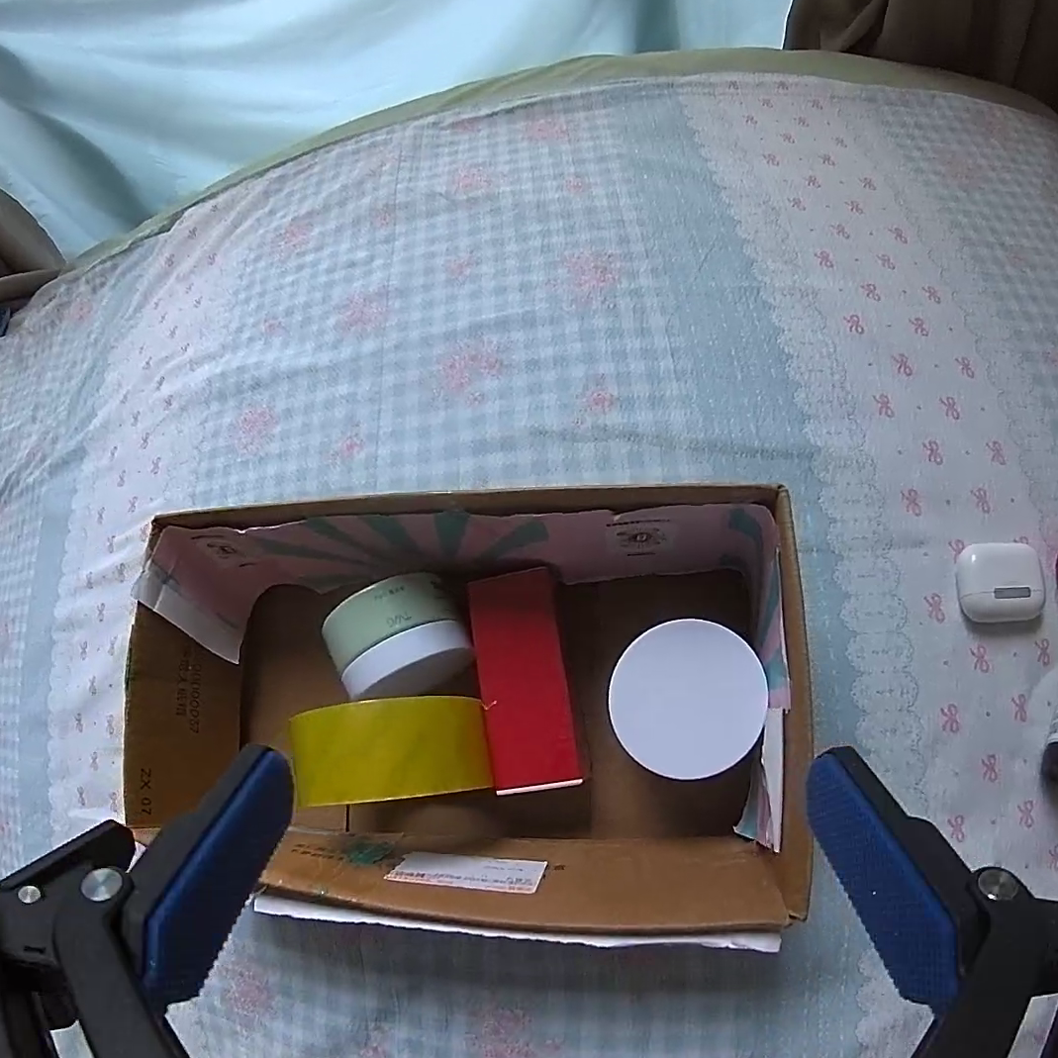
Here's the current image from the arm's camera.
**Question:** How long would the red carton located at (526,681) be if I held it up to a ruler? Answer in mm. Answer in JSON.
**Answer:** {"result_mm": 104}

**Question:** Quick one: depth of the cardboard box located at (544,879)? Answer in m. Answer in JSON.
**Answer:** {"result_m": 0.234}

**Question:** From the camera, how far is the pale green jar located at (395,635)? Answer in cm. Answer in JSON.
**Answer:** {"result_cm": 27.1}

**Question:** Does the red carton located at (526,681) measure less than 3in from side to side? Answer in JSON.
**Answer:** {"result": true}

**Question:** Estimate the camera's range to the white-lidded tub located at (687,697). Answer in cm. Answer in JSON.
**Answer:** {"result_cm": 24.9}

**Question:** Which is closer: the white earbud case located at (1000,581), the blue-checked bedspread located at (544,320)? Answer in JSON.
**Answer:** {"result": "white earbud case"}

